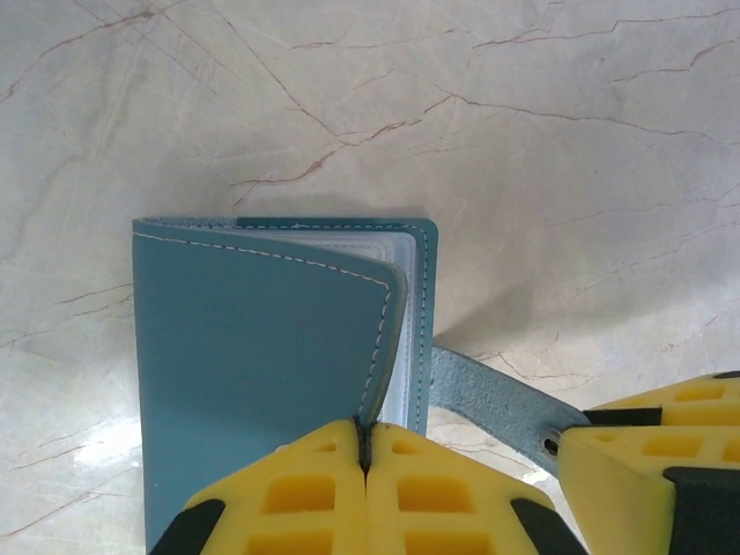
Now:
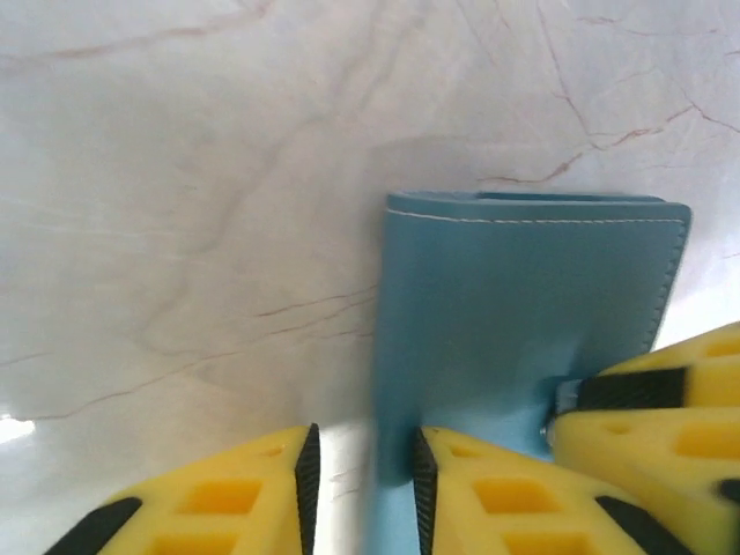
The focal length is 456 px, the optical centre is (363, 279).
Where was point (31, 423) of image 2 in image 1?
out of view
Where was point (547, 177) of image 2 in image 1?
[302, 175]
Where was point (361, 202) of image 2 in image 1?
[127, 213]
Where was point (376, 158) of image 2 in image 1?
[131, 180]
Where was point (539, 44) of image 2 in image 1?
[259, 73]
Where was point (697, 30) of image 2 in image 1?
[431, 34]
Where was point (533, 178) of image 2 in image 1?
[287, 177]
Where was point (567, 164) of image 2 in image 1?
[320, 162]
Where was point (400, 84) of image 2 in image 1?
[138, 124]
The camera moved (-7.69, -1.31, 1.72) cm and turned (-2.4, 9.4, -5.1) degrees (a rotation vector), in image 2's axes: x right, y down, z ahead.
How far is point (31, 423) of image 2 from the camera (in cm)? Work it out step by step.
Same point in image 1: out of view, so can't triangulate
Depth by eye ≈ 7.5 cm
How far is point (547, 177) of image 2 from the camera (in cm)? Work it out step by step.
Same point in image 1: (302, 175)
Lens distortion: small
Corrected for the turn = (302, 175) rotated by (2.4, -9.4, 5.1) degrees = (233, 142)
Disparity in x = 233 - 547 = -314 px
Pixels from centre = 233 - 363 = -130 px
Depth = (focal length · move right - pixels from centre · move ahead) / disparity = (456 · (-7.69) - (-130) · 1.72) / (-314) = (-3506.64 - (-223.6)) / (-314) = -3283.04 / (-314) = 10.5 cm
